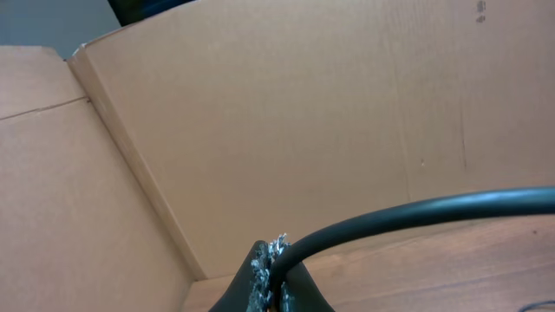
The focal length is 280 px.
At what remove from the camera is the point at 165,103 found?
0.70 metres

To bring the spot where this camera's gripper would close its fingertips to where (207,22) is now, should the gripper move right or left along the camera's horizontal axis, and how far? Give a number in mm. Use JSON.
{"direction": "left", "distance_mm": 156}

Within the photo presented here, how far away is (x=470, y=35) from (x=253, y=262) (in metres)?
0.70

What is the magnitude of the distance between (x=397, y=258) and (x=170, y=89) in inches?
28.72

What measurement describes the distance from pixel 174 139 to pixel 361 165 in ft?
1.61

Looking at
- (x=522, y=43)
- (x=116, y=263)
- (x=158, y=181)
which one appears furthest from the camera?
(x=158, y=181)

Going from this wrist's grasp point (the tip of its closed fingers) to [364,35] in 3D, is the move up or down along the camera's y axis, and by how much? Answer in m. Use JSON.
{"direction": "up", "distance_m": 0.291}

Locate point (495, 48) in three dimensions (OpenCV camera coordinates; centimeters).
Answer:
(45.4, -22.8, 58.4)

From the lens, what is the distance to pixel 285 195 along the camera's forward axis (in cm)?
78.0

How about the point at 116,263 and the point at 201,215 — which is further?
the point at 201,215

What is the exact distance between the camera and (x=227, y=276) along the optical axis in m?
0.91

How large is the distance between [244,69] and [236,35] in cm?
7.6

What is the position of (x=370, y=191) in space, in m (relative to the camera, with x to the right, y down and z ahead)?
(0.244, 0.094, 0.751)

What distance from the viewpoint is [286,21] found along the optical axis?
59.9cm

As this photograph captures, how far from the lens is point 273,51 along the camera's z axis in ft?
2.06

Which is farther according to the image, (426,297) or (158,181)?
(158,181)

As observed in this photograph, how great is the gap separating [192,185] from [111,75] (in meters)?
0.34

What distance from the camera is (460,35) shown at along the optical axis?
58.1cm

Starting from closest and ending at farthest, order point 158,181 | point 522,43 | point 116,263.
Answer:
point 522,43
point 116,263
point 158,181

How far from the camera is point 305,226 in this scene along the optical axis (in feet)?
2.68

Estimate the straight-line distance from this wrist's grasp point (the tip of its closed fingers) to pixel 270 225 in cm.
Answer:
75.1

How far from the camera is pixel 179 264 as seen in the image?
93.5cm

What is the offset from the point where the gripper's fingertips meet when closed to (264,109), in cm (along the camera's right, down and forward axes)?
(-3.5, -14.8, 59.0)

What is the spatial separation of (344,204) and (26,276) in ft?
2.29

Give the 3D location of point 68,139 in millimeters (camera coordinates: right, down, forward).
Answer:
(-502, -42, 667)

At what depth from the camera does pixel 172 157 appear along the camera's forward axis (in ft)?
2.51
